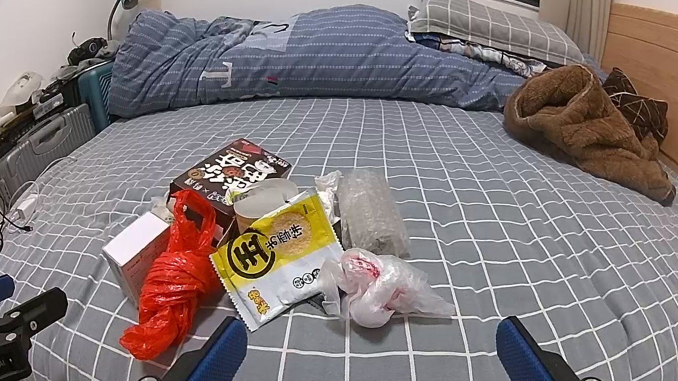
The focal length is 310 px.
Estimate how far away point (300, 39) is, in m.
0.79
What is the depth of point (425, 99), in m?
0.88
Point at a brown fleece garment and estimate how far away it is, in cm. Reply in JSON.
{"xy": [587, 131], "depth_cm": 53.6}
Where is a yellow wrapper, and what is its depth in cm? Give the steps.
Location: (278, 255)
Edges: (258, 218), (303, 299)
Apparent span = sqrt((303 - 258)^2 + (299 - 218)^2) = 93 px
True span ≈ 8.0 cm
Depth = focal length * true span / apparent span = 310 * 8.0 / 93 = 26.7 cm
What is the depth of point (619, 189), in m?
0.49
